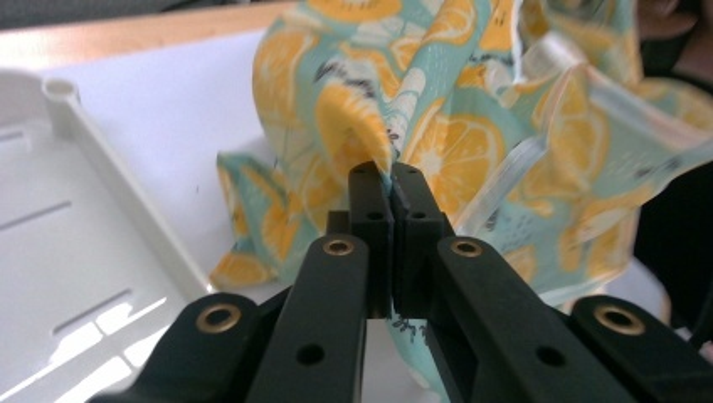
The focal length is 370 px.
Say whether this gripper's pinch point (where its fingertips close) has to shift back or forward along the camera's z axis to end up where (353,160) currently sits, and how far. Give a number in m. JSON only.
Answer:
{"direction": "forward", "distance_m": 0.021}

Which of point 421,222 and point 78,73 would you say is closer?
point 421,222

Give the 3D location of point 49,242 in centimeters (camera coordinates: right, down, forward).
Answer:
(-16.3, 2.2, 19.2)

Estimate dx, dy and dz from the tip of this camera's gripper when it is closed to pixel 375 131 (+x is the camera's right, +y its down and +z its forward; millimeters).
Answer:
(-4, -24, 3)

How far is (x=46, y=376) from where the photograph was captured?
0.164m

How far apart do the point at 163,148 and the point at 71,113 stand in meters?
0.057

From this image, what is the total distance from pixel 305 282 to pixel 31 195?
0.712 ft

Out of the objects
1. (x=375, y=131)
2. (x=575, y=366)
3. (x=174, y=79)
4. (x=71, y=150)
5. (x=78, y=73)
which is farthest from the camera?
(x=174, y=79)

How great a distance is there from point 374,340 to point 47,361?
6.73 inches

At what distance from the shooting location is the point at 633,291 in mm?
406

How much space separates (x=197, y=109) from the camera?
283 millimetres

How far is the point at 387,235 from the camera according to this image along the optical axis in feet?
0.285

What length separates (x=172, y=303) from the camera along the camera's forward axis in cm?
20.1

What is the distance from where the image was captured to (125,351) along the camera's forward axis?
180 mm

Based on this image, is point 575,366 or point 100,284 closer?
point 575,366

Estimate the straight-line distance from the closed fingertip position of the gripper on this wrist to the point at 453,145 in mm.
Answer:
70

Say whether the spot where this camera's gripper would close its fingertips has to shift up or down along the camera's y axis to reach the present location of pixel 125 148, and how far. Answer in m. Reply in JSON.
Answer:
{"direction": "up", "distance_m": 0.037}

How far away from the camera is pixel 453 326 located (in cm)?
7.5

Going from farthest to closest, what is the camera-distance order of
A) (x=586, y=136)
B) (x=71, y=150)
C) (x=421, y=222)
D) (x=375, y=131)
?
(x=71, y=150), (x=586, y=136), (x=375, y=131), (x=421, y=222)

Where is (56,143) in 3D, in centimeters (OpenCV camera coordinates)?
(-18.3, -3.5, 22.0)

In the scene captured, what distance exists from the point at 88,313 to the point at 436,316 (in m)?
0.186

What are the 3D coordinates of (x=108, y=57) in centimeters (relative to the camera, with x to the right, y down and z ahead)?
(-18.8, -10.9, 27.5)

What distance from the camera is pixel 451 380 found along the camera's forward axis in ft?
0.234

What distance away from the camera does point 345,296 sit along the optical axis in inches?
2.49

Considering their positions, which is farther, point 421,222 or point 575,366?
point 421,222

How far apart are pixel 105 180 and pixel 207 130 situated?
3.20 inches

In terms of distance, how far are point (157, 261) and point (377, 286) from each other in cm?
16.9
